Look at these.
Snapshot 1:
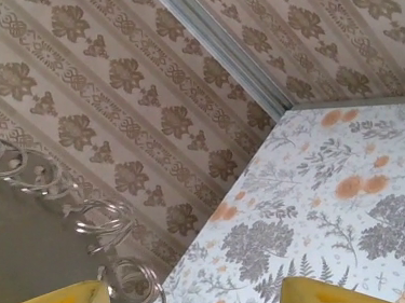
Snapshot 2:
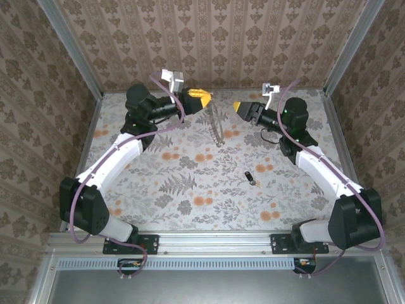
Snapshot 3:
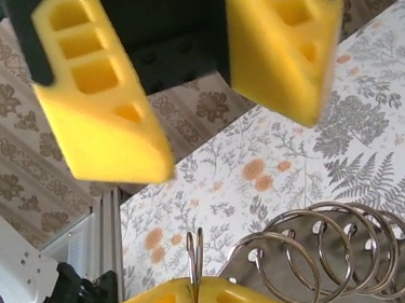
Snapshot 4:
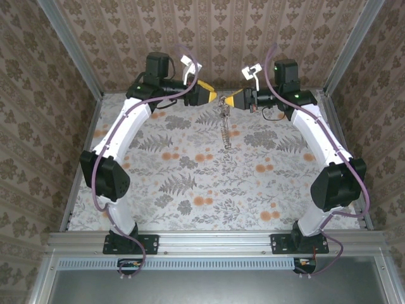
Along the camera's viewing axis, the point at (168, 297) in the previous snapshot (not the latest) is 8.1 cm out.
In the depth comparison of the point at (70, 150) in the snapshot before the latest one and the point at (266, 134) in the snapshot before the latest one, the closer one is the point at (70, 150) in the snapshot before the latest one.
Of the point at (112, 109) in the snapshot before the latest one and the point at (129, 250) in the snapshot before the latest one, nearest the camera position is the point at (112, 109) in the snapshot before the latest one.
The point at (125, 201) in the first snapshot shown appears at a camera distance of 80.5 cm.
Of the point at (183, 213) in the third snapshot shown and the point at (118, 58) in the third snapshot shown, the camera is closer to the point at (118, 58) in the third snapshot shown.
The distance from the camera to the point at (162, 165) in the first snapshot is 83.4 cm.
